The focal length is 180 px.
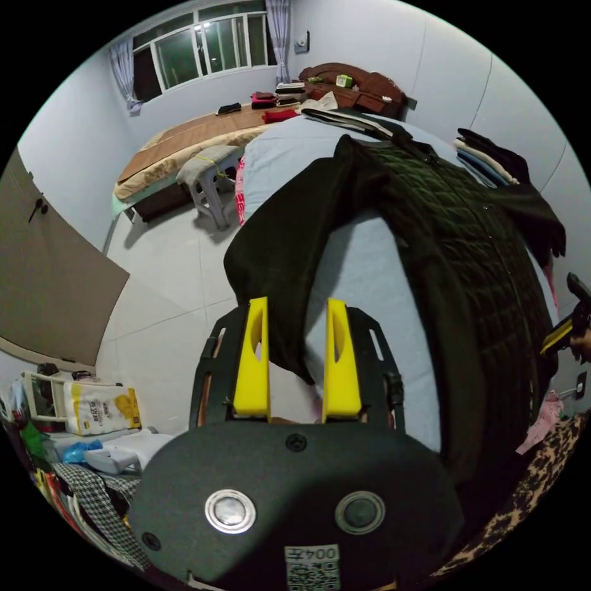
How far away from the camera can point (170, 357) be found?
3.002 ft

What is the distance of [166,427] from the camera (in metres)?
0.751

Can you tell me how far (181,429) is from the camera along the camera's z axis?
750 millimetres

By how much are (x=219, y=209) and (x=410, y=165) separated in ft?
3.935

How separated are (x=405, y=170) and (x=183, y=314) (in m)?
1.265

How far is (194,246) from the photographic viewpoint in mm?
1223

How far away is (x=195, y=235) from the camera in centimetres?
126.5

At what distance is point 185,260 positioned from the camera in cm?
117.6

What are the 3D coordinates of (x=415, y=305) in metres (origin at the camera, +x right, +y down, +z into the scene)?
(0.153, 0.011, 0.197)

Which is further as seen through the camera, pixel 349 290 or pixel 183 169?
pixel 183 169

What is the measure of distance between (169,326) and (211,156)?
1.144 meters

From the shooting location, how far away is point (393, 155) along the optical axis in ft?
1.071

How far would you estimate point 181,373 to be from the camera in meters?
0.879

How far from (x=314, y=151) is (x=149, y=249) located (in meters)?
1.630

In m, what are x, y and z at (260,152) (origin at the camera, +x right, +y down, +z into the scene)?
(-0.083, -0.334, 0.338)

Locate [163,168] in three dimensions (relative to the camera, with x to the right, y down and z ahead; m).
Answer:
(-1.088, -1.052, 1.016)

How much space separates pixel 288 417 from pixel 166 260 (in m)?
1.386

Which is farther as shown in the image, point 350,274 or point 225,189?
point 225,189

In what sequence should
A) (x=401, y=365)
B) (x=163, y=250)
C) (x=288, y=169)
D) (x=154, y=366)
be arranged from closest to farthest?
(x=401, y=365)
(x=288, y=169)
(x=154, y=366)
(x=163, y=250)

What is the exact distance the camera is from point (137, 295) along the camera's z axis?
1.093 meters

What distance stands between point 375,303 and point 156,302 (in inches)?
54.79

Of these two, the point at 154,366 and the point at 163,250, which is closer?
the point at 154,366

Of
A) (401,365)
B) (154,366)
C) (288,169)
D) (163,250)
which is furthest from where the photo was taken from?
(163,250)
